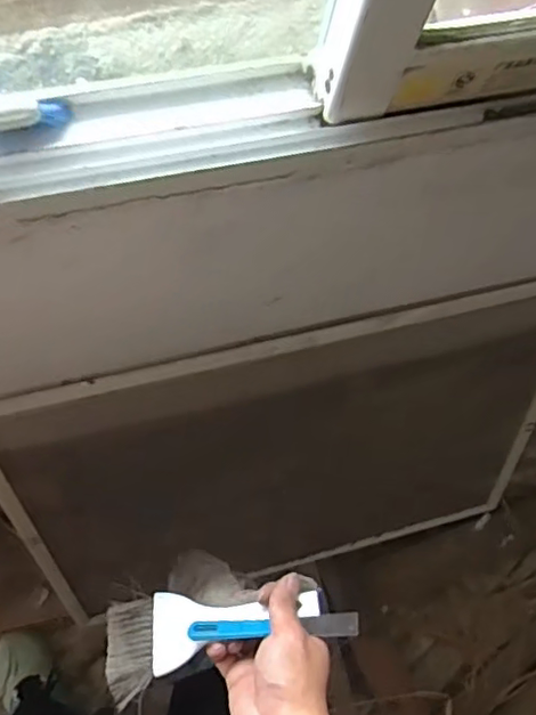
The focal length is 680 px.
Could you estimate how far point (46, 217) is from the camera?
0.46 m

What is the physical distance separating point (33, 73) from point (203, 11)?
124mm

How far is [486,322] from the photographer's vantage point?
1.16m

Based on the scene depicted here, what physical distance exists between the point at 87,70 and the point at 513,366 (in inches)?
35.91

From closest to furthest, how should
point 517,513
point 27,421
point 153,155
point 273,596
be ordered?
point 153,155 → point 273,596 → point 27,421 → point 517,513

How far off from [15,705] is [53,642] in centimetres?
12.3

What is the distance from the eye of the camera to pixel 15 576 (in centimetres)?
123.4

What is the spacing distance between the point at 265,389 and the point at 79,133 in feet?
2.69

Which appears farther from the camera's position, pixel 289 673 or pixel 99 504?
pixel 99 504

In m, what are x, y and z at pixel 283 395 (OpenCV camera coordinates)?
(0.028, 0.072, 1.243)

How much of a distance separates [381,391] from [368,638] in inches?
19.22

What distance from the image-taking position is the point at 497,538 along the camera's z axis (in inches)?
53.01

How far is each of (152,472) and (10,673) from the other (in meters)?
0.46

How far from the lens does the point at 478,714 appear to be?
1251 mm

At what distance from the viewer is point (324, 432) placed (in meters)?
1.27

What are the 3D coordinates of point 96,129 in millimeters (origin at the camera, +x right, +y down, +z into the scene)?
(-107, -140, 448)

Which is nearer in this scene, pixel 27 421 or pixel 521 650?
pixel 27 421

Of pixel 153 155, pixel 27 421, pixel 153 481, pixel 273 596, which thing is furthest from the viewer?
pixel 153 481

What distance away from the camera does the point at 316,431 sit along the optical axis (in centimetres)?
127.2

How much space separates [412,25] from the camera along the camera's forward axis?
15.41 inches

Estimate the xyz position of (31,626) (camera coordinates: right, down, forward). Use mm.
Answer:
(-451, 513, 1250)

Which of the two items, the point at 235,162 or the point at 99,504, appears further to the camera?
the point at 99,504

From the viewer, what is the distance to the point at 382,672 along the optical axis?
1.26 meters
